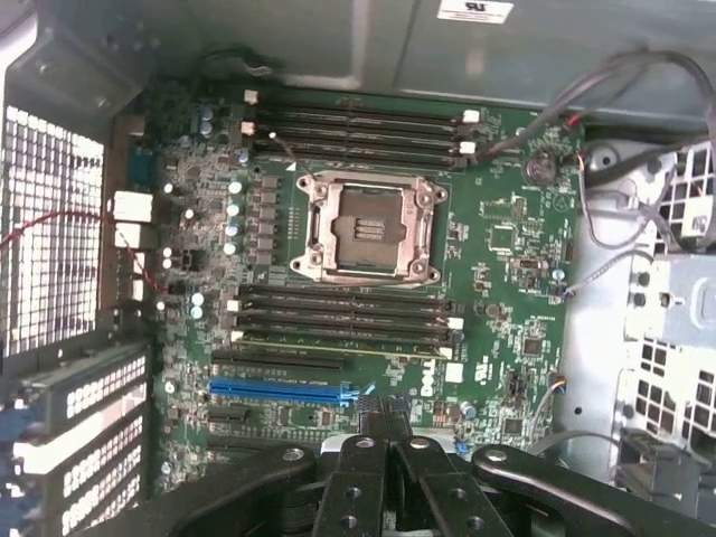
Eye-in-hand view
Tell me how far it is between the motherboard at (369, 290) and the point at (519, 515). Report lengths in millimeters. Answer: 219 millimeters
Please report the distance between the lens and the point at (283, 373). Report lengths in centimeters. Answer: 31.1 centimeters
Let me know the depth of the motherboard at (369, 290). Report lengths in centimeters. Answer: 30.8 centimeters
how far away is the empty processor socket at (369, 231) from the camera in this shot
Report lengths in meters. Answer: 0.303 meters
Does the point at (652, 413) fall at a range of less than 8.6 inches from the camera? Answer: no
